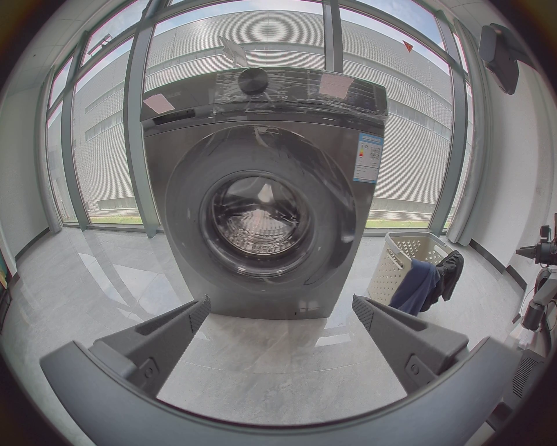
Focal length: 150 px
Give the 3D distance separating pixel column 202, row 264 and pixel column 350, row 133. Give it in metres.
about 0.531 metres
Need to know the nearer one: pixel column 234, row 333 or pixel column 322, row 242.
pixel column 322, row 242
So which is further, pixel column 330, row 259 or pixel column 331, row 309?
pixel column 331, row 309
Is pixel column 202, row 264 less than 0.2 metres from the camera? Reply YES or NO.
NO
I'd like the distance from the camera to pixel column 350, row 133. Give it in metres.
about 0.270 metres
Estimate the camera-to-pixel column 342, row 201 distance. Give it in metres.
about 0.345 metres
